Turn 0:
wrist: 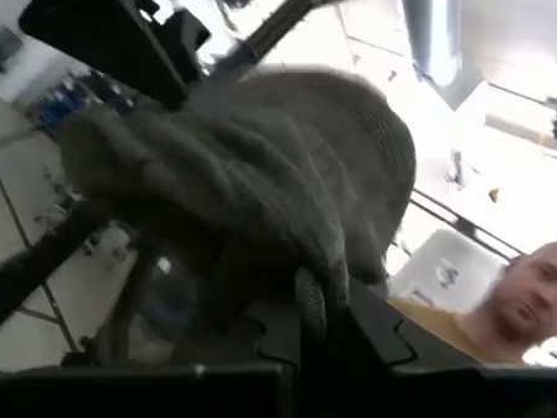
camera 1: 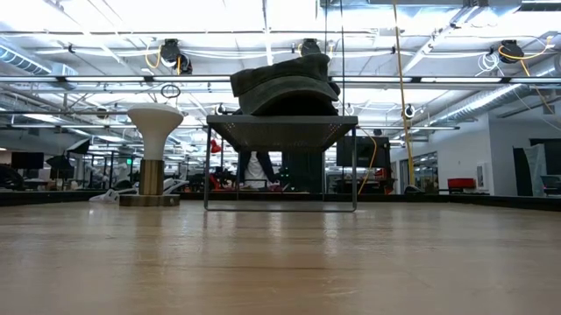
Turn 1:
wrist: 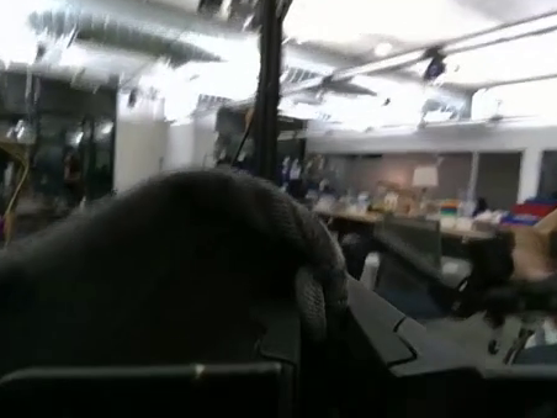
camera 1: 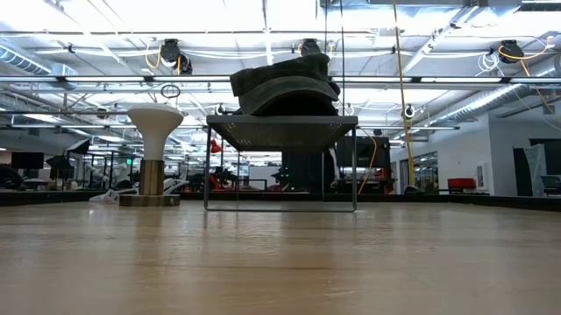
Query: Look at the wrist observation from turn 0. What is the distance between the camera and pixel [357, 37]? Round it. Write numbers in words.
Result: Three hundred nineteen centimetres.
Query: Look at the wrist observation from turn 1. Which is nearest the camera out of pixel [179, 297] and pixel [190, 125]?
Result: Pixel [179, 297].
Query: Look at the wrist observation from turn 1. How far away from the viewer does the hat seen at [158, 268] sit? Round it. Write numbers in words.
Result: Eleven centimetres.
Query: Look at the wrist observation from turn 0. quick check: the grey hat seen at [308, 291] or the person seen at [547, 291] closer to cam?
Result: The grey hat.
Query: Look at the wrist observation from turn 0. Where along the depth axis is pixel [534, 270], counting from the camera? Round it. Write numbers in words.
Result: Sixty-eight centimetres.
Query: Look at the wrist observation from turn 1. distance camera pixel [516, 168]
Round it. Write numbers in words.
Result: Four hundred sixty-eight centimetres.
